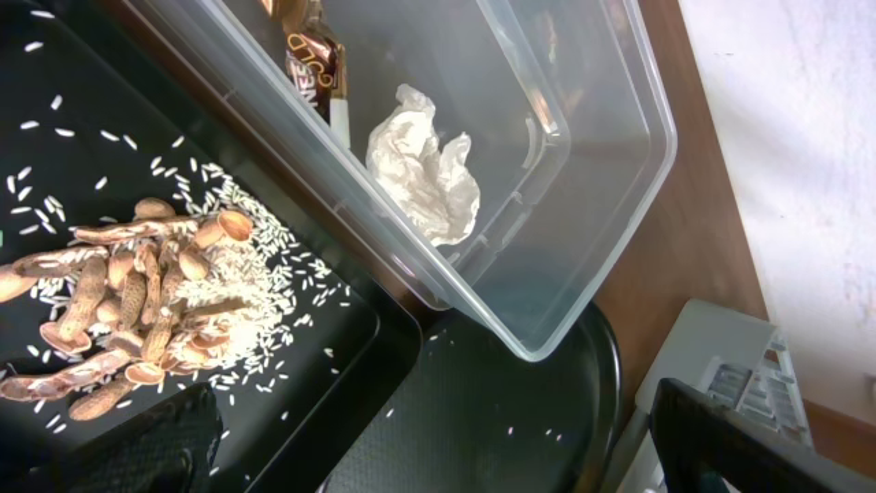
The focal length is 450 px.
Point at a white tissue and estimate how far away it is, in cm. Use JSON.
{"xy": [424, 177], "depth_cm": 25.3}
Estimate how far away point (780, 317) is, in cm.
79.4
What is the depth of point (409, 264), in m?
0.292
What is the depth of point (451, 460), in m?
0.379
